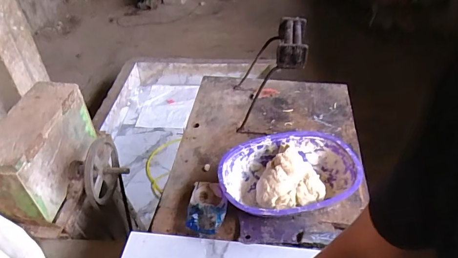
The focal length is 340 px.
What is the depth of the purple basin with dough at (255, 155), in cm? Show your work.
Endpoints: (220, 187), (358, 158)
Physical size ≈ 32.0 cm
Apparent size = sqrt((358 - 220)^2 + (187 - 158)^2) = 141 px
Depth = focal length * physical size / apparent size = 340 * 32.0 / 141 = 77.2 cm
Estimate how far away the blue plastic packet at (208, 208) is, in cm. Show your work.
Endpoints: (207, 181), (207, 234)
Physical size ≈ 11.5 cm
Apparent size = 234 - 181 = 53 px
Depth = focal length * physical size / apparent size = 340 * 11.5 / 53 = 73.8 cm
